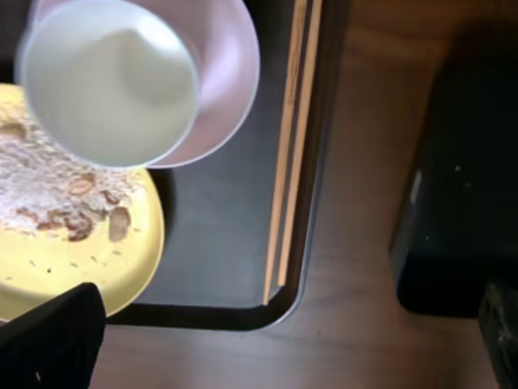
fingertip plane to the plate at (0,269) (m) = 0.163
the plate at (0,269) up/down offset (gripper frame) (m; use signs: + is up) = -0.117
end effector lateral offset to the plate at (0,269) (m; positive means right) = -0.221
